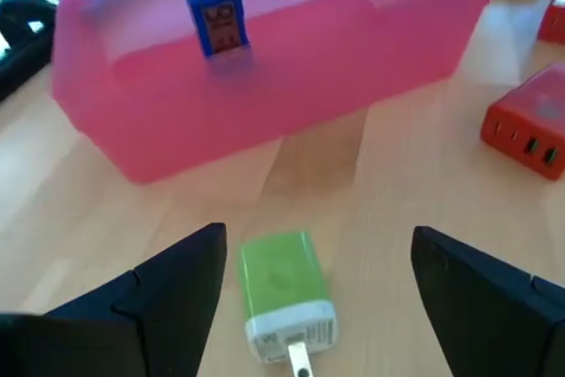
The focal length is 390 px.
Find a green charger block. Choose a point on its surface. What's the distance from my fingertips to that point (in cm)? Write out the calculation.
Where the fingertips would meet: pixel (317, 241), depth ~ 11.0 cm
Green charger block: pixel (287, 301), depth ~ 13.3 cm
Ahead = object depth - fingertip depth = 13.3 - 11.0 = 2.3 cm
Right of the fingertips ~ -0.8 cm
Down from the fingertips ~ 2.5 cm
Distance = sqrt(ahead**2 + right**2 + down**2) = sqrt(2.3**2 + (-0.8)**2 + 2.5**2) = 3.5 cm
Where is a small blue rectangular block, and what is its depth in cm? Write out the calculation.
Location: (215, 5)
Edges: (196, 25), (243, 12)
Span in the image = sqrt((243 - 196)**2 + (25 - 12)**2) = 49 px
Real span ~ 3.2 cm
Depth = focal length * real span / span in the image = 390 * 3.2 / 49 = 25.5 cm
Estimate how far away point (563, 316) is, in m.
0.059
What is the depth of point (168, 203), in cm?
21.4
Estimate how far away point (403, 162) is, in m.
0.214
